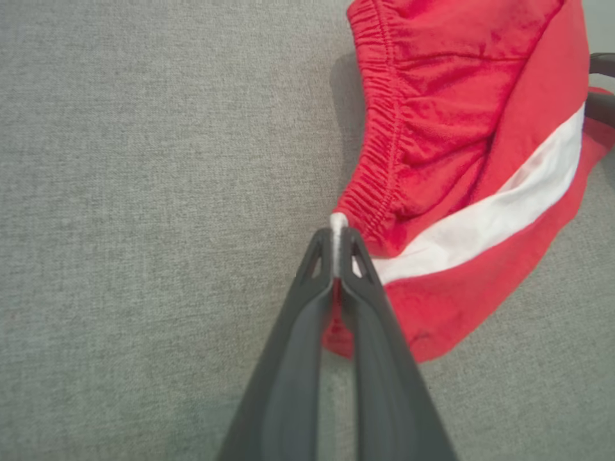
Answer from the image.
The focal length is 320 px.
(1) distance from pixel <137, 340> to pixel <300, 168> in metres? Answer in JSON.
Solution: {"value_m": 0.102}
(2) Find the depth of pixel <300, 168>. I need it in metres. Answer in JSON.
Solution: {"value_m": 0.158}
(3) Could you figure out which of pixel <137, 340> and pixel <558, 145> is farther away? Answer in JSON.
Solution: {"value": "pixel <558, 145>"}
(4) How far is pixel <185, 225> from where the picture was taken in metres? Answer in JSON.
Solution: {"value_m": 0.138}
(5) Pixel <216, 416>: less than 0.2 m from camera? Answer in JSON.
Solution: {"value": true}
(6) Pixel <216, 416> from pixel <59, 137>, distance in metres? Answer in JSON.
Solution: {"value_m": 0.138}
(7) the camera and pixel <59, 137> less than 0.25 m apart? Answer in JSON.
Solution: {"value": true}
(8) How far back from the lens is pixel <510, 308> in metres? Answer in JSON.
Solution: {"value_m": 0.155}
